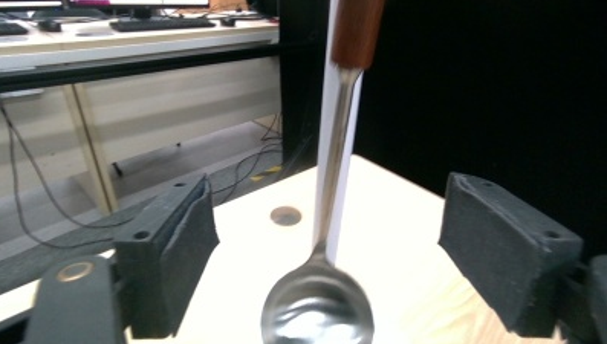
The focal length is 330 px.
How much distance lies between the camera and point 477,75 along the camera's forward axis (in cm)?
111.6

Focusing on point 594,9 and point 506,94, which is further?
point 506,94

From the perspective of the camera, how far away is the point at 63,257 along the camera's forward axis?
4.007 ft

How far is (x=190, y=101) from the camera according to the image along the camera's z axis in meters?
1.570

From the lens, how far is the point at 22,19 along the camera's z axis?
4.481 ft

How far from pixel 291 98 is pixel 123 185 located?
96.8 centimetres

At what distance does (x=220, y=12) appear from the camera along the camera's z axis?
6.588 feet

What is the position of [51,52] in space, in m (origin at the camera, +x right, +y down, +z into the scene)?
(-0.829, -0.392, 1.065)

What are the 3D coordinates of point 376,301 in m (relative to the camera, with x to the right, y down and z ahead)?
(0.087, 0.155, 0.396)

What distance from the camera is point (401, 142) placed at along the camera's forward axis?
138.1 centimetres

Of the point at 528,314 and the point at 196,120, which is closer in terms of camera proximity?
the point at 528,314

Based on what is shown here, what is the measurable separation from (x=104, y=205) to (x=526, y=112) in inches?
65.44

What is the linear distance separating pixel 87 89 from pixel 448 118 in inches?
53.21

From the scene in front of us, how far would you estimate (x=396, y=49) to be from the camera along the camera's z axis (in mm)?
1258

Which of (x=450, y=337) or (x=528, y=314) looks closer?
(x=528, y=314)

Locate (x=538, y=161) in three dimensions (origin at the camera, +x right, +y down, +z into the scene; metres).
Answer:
(0.766, -0.035, 1.088)

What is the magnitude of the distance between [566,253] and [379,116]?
1.379 metres

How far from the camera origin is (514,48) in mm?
1021

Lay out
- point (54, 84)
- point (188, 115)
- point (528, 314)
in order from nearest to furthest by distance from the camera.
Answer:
point (528, 314) → point (54, 84) → point (188, 115)

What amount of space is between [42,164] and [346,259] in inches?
50.31

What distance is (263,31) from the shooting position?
5.462ft

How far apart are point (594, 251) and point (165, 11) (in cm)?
207.1

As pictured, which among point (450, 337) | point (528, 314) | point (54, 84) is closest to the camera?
point (528, 314)
